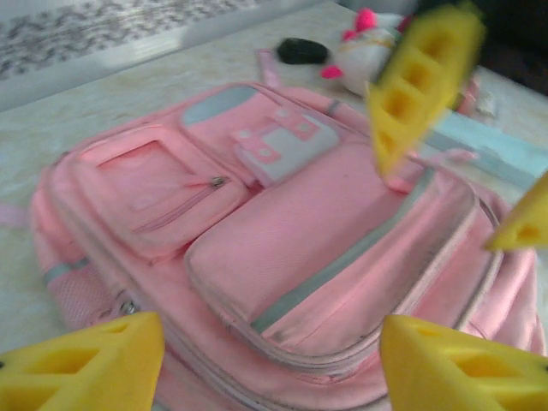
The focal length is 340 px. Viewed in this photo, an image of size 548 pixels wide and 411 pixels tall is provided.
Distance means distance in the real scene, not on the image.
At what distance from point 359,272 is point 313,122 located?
20.9 cm

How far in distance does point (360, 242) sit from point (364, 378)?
0.086 meters

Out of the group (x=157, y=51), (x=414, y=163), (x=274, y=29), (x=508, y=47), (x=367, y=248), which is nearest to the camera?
(x=508, y=47)

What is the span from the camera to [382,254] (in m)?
0.228

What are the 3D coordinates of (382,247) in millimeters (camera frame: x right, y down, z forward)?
(78, 27, 231)

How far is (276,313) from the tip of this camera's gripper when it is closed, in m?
0.108

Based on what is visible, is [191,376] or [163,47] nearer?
[191,376]

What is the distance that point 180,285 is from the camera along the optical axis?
248 mm

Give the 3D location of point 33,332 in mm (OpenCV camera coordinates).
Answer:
(-205, 109, 291)

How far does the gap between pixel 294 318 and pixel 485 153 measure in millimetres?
390

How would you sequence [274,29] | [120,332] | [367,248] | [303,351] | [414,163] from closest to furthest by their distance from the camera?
[120,332]
[303,351]
[367,248]
[414,163]
[274,29]

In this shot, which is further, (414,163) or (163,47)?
(163,47)

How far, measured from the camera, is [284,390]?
18.4 cm

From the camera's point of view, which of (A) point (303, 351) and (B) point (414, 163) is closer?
(A) point (303, 351)

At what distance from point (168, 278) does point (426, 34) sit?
0.223 meters

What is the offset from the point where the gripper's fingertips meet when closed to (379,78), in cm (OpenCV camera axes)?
(4.5, -8.8, 4.4)

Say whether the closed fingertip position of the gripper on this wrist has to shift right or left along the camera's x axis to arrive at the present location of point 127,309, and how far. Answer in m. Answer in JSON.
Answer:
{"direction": "left", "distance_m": 0.100}

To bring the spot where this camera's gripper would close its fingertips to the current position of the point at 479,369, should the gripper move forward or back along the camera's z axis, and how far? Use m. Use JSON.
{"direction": "back", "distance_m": 0.022}

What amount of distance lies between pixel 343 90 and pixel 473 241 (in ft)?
1.234

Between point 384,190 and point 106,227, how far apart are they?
23.9 cm

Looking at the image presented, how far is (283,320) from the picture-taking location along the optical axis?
19.5cm

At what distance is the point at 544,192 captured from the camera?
0.110m

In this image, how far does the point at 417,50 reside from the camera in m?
0.125

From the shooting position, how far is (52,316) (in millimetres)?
300

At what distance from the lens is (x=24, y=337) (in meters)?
0.288

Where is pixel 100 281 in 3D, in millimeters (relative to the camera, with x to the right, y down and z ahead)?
(-133, 58, 265)

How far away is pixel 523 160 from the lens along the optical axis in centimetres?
43.0
